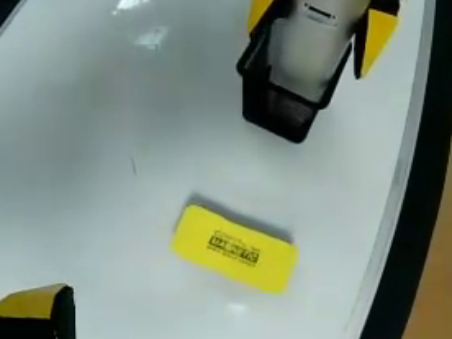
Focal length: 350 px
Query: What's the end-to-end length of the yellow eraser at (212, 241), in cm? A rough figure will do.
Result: 11 cm.
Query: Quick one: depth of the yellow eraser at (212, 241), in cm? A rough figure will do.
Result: 30 cm.
